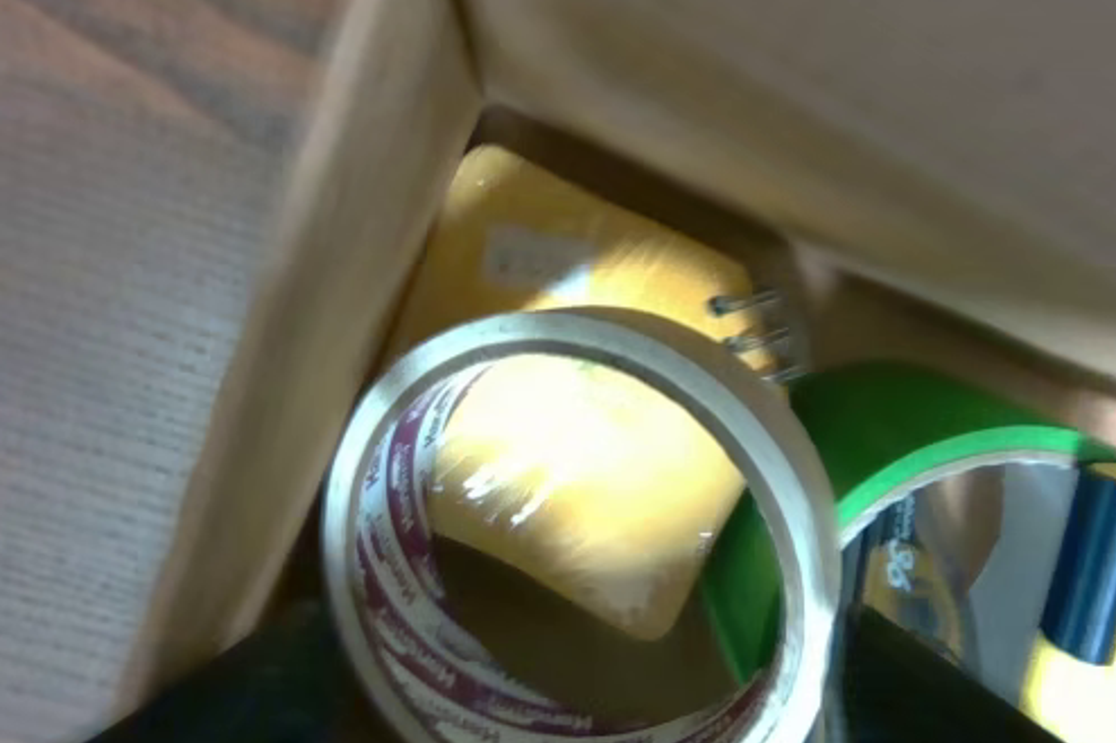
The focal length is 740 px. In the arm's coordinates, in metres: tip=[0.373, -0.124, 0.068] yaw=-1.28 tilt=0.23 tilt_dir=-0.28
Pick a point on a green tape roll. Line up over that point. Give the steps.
Green tape roll: at (904, 425)
Where the gripper would land: (531, 440)
Offset right in the image ≈ 0.065 m
Offset up in the image ≈ 0.016 m
Image right, in the arm's axes = (cos(yaw), sin(yaw)) = (cos(-1.28), sin(-1.28)) = (0.287, -0.958)
Image up, in the arm's axes = (-sin(yaw), cos(yaw)) = (0.958, 0.287)
Move = offset right × image right + offset up × image up = 0.065 × (0.287, -0.958) + 0.016 × (0.958, 0.287) = (0.034, -0.058) m
Goal = tip + move = (0.373, -0.124) + (0.034, -0.058) = (0.407, -0.182) m
Distance to move = √(0.034² + (-0.058)²) = 0.067 m
Already lined up (within 0.02 m)? 0.067 ≥ 0.02, so no
